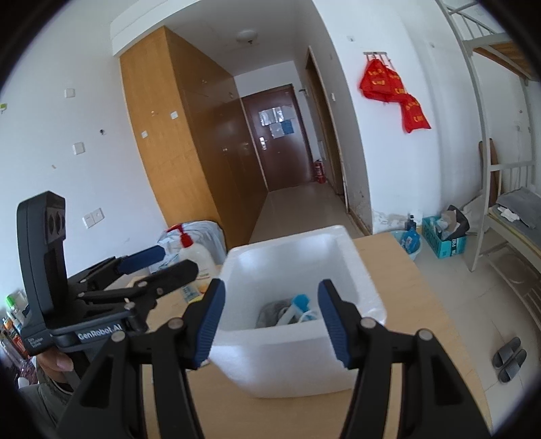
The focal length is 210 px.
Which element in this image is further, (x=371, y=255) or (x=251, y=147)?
(x=251, y=147)

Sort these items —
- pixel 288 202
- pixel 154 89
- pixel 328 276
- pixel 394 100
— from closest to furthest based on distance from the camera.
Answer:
1. pixel 328 276
2. pixel 394 100
3. pixel 154 89
4. pixel 288 202

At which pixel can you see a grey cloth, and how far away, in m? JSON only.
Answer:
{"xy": [270, 312], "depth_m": 0.319}

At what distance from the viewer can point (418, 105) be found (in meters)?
0.996

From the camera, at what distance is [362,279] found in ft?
0.597

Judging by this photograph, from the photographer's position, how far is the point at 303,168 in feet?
12.762

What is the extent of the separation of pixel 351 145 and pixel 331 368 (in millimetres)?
1762

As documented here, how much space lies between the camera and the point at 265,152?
3.814 metres

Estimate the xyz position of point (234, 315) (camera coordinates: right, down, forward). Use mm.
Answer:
(-45, 105, 235)

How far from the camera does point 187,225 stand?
1.765m

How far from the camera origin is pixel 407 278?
0.342 meters

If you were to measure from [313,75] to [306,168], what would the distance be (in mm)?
1942

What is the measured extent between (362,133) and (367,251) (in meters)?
1.153

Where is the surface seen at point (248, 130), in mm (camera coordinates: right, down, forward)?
(-427, -1891, 3615)

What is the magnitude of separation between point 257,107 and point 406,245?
3.463m

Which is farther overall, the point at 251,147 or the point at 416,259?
the point at 251,147

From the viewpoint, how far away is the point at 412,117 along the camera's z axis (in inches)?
41.26

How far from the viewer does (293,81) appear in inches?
123.73
